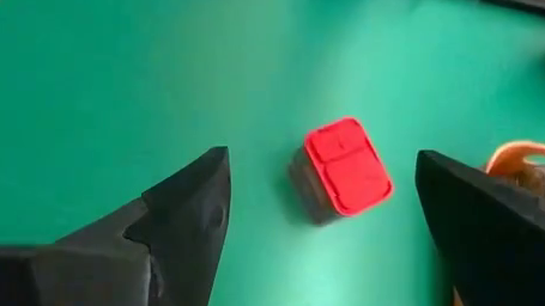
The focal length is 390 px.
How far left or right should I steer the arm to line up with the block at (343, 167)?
Right 0.026 metres.

